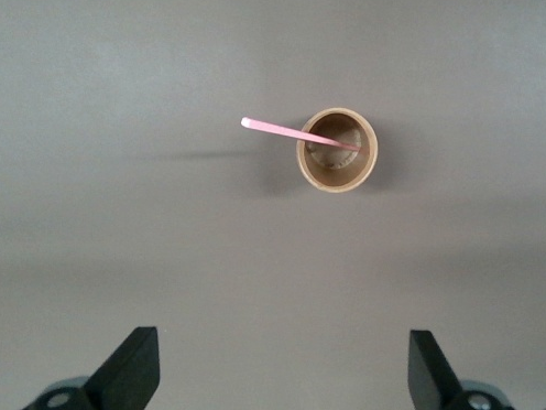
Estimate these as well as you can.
wrist camera: gripper needs up or down to point at the tan wooden cup at (338, 151)? Tell me briefly.
Answer: Up in the wrist-cam view.
By how much should the gripper move forward to bring its tips level with the tan wooden cup at (338, 151) (meters)? Tell me briefly.
Answer: 0.374 m in the pointing direction.
Do we move right or left to line up with the tan wooden cup at (338, 151)? Answer in a sentence.
Answer: The answer is right.
How far ahead, along the approach direction, is the chopstick at (291, 132) from the gripper fingers (meters)? Tell me briefly.
Answer: 0.267 m.
For alignment with the chopstick at (291, 132), how much vertical motion in the tool frame does the gripper need (meters)? Tell me briefly.
Answer: Looks like 0.079 m up.
